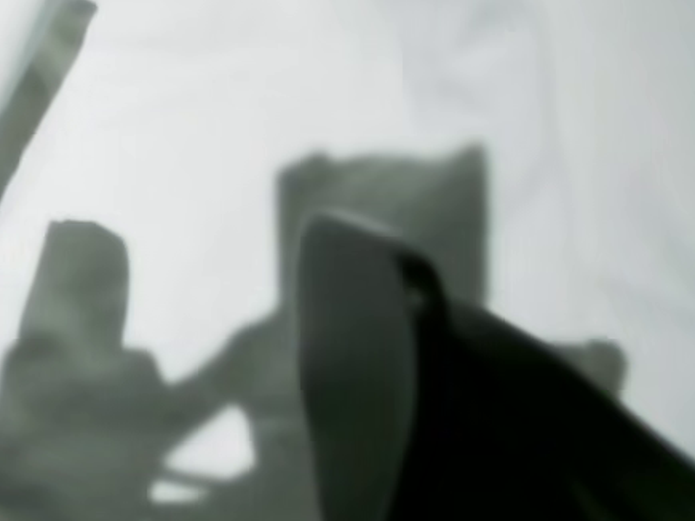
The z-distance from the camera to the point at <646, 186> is 21.7cm.
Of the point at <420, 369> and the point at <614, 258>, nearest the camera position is the point at <420, 369>.
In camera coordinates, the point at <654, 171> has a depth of 21.7cm.
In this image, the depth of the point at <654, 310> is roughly 21.3cm.
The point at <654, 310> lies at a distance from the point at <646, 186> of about 2.7cm.
